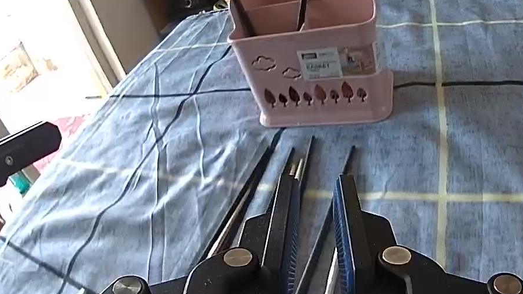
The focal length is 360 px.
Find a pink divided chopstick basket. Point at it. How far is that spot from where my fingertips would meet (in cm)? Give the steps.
Where the fingertips would meet: at (315, 195), depth ~ 12.9 cm
Pink divided chopstick basket: at (326, 72), depth ~ 34.6 cm
Forward = object depth - fingertip depth = 34.6 - 12.9 = 21.7 cm
Right of the fingertips ~ 1.2 cm
Down from the fingertips ~ -6.0 cm
Total distance = sqrt(forward**2 + right**2 + down**2) = sqrt(21.7**2 + 1.2**2 + (-6.0)**2) = 22.5 cm
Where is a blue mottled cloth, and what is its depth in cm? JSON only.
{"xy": [515, 154], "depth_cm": 27.5}
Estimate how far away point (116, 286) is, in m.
0.064
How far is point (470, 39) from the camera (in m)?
0.442
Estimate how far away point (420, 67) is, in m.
0.416
